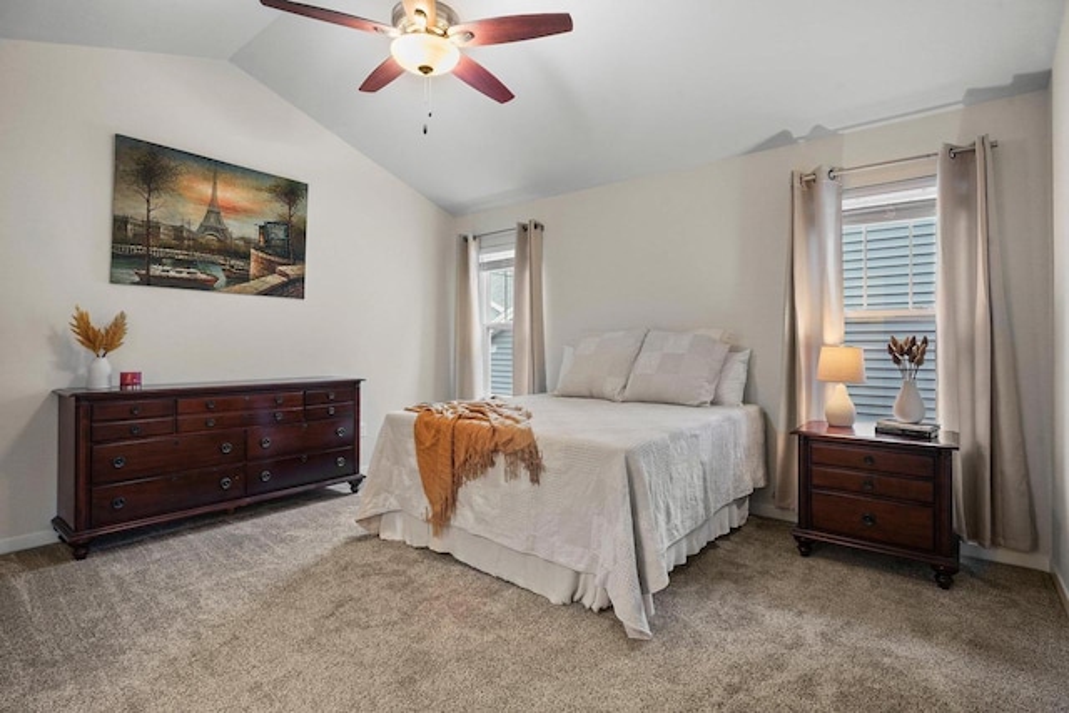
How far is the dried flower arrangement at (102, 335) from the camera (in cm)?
292.4
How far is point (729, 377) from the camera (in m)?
3.305
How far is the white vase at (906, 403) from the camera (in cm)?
261.7
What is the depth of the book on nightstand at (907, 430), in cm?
252.7
